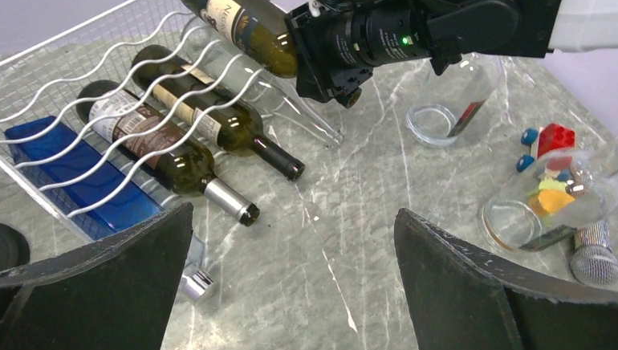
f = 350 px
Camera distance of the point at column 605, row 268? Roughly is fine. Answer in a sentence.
The camera is separated from the point at column 605, row 268 by 440 mm.
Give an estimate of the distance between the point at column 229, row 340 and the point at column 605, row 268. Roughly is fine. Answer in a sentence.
The point at column 605, row 268 lies at a distance from the point at column 229, row 340 of about 476 mm.
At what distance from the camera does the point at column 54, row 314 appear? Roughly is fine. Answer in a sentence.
Relative to the camera, the point at column 54, row 314 sits at a depth of 65 mm.
